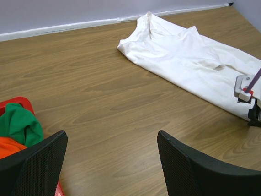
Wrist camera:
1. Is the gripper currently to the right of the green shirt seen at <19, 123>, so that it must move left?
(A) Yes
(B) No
A
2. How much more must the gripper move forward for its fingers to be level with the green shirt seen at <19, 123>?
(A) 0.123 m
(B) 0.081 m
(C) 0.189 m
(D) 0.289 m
B
